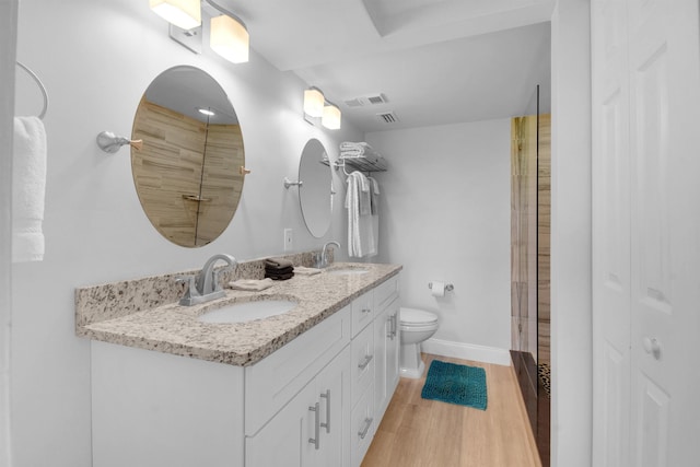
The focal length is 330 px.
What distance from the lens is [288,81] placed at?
6.66 feet

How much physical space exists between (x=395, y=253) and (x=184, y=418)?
2.63 metres

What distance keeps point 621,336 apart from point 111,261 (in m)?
1.64

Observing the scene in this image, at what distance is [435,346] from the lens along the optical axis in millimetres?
3105

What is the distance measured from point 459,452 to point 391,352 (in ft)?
2.06

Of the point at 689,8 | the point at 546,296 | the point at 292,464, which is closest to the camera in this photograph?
the point at 689,8

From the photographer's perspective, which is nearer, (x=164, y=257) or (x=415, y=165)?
(x=164, y=257)

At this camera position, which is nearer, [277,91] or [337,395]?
[337,395]

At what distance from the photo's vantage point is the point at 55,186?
36.2 inches

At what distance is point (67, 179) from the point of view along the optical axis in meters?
0.95

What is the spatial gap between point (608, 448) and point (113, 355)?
1589 millimetres

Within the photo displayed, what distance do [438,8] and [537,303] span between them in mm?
1612

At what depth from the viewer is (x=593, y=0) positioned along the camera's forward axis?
4.12ft

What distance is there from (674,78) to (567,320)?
36.4 inches

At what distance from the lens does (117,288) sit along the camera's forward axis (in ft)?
3.42

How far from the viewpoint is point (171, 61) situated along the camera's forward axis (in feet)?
4.14

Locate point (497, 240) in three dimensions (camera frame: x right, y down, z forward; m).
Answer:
(1.32, 0.06, 2.93)

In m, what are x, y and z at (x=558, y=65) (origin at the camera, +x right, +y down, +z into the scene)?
(0.84, -0.68, 1.32)

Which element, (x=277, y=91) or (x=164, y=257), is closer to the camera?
(x=164, y=257)

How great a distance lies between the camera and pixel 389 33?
5.28ft

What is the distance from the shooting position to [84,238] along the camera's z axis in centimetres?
99

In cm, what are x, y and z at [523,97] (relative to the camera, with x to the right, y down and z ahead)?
(130, -102, 245)

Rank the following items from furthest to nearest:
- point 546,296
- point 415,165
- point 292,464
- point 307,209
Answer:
point 415,165
point 307,209
point 546,296
point 292,464
